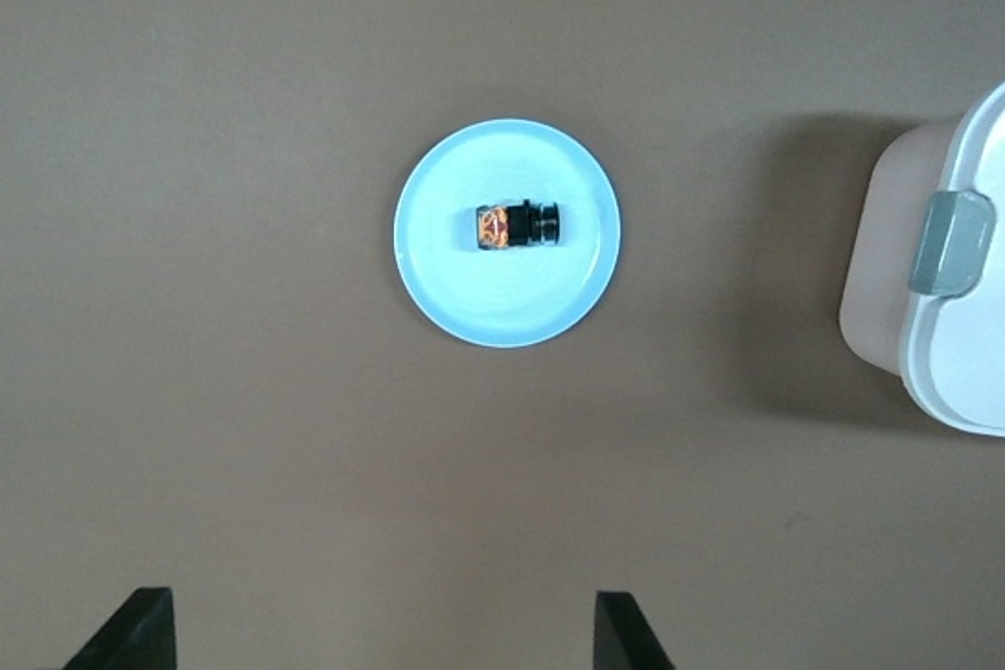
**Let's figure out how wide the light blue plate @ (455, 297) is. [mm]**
About 186mm.

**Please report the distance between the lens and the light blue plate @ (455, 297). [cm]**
60.9cm or so.

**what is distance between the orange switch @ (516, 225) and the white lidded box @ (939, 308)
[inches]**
It's about 11.6in.

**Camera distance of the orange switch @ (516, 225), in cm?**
57.6cm.

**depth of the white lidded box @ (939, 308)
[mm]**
I'd say 454mm.

